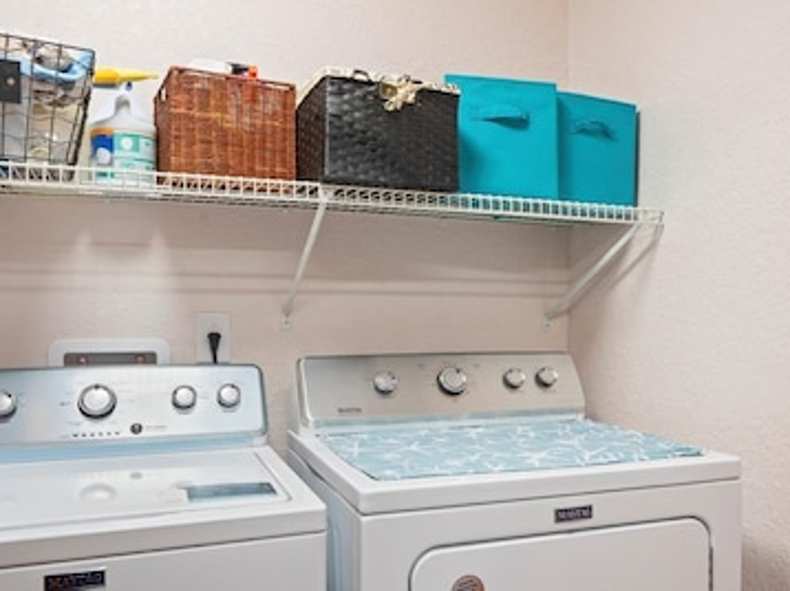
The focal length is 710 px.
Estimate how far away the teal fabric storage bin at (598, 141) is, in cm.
185.0
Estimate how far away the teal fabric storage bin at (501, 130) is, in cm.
174.6
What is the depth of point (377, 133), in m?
1.53
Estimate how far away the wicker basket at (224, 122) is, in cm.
151.1
